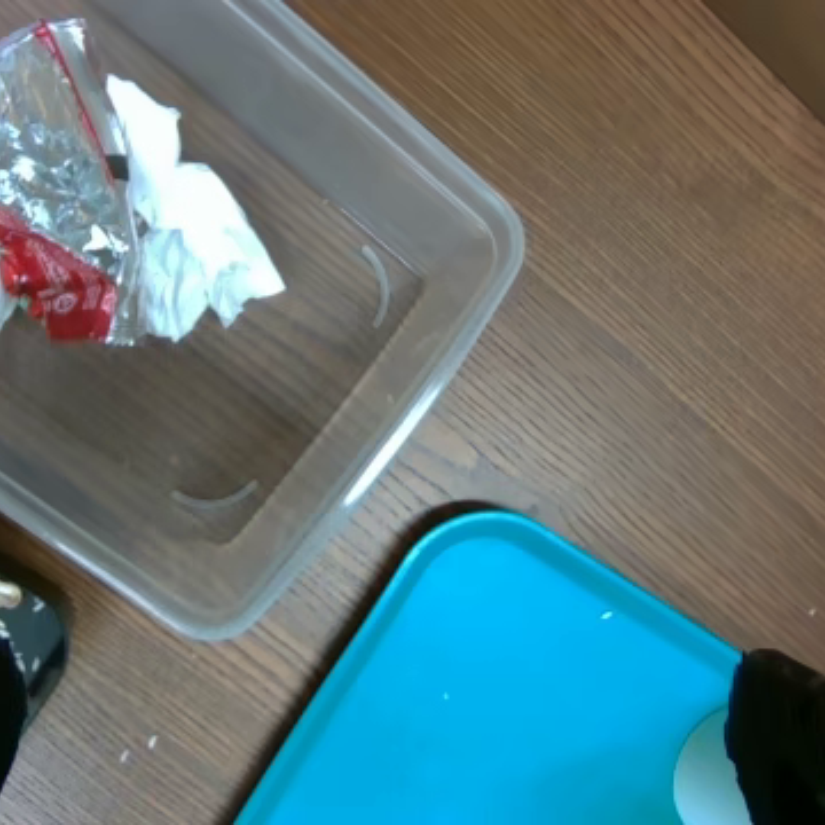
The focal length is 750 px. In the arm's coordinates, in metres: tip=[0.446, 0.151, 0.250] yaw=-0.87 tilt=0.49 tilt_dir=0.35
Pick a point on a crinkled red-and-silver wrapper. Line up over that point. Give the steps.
Crinkled red-and-silver wrapper: at (5, 118)
Where the gripper would land: (276, 488)
Gap right in the picture ≈ -0.104 m
Gap up in the picture ≈ 0.142 m
Picture right, in the arm's axes = (cos(yaw), sin(yaw)) = (cos(-0.87), sin(-0.87)) = (0.645, -0.764)
Picture up, in the arm's axes = (-sin(yaw), cos(yaw)) = (0.764, 0.645)
Move = gap right · picture right + gap up · picture up = -0.104 · (0.645, -0.764) + 0.142 · (0.764, 0.645) = (0.041, 0.171) m
New position = tip + move = (0.446, 0.151) + (0.041, 0.171) = (0.487, 0.322) m
Distance to move = √(0.041² + 0.171²) = 0.176 m
Lined up before moving (within 0.02 m)? 0.176 ≥ 0.02, so no
